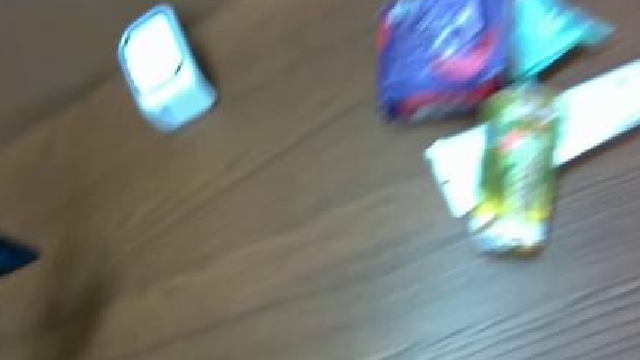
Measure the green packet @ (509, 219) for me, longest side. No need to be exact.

144 mm

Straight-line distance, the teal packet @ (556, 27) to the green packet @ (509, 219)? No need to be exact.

199 mm

